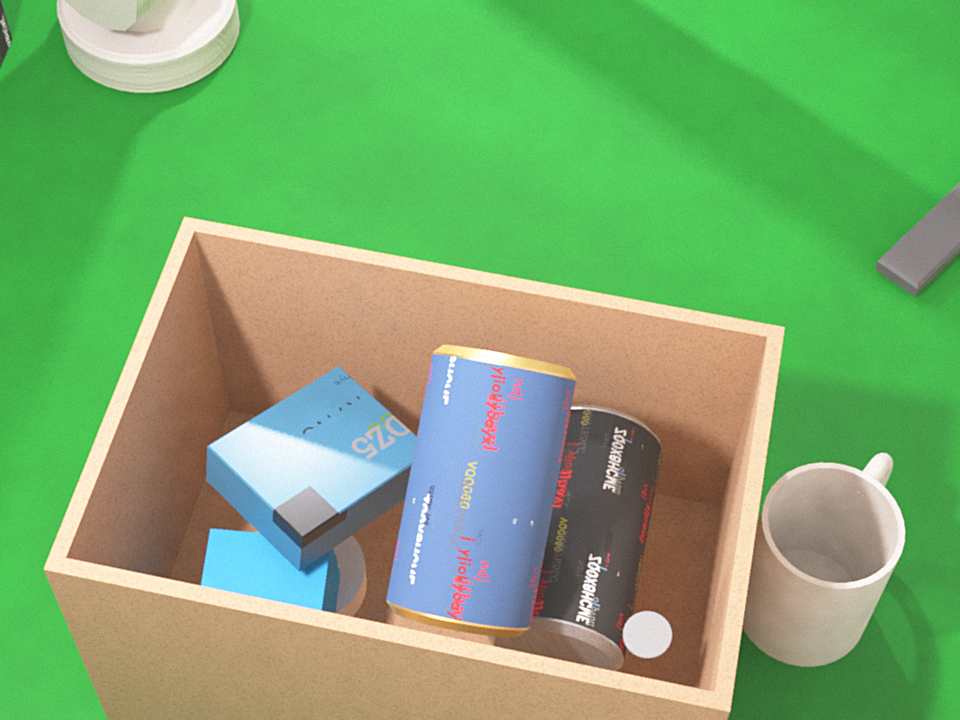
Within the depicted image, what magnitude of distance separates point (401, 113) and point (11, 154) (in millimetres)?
251

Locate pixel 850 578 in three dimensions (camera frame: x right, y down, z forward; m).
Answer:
(0.202, 0.119, 0.932)

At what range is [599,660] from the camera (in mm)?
802

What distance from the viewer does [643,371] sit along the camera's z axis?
0.86m

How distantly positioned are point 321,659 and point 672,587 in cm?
24.3

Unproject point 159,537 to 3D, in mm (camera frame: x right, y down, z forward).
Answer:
(-167, 92, 890)

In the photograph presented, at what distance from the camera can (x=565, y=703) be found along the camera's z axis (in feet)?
2.43

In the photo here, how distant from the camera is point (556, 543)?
2.641 feet

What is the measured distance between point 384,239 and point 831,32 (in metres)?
0.35

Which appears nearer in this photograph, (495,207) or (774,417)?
(774,417)

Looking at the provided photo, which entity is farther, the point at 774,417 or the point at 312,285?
the point at 774,417

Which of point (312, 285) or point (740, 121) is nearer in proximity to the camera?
point (312, 285)

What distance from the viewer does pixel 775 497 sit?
2.848ft

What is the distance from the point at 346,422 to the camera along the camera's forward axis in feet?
2.83

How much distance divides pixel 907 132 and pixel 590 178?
213 millimetres

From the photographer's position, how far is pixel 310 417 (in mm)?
860

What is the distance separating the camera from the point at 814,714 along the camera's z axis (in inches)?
35.13
